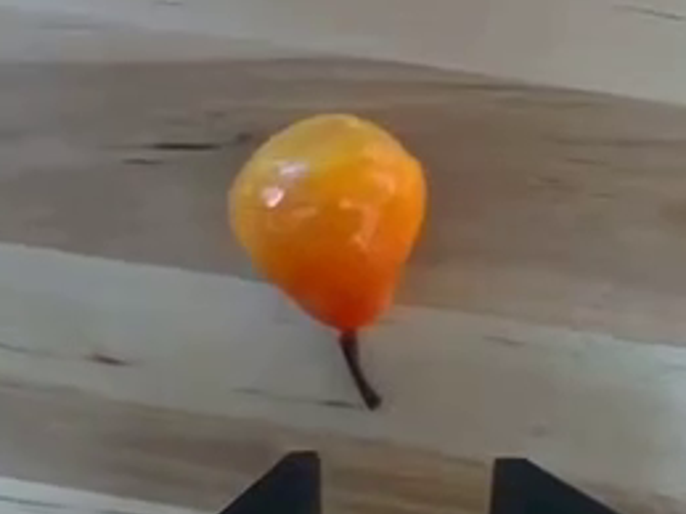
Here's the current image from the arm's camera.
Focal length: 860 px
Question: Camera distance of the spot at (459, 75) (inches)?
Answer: Approximately 6.5 inches.

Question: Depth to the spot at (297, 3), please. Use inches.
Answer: Approximately 6.5 inches.

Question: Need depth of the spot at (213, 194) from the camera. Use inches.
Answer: Approximately 6.4 inches.

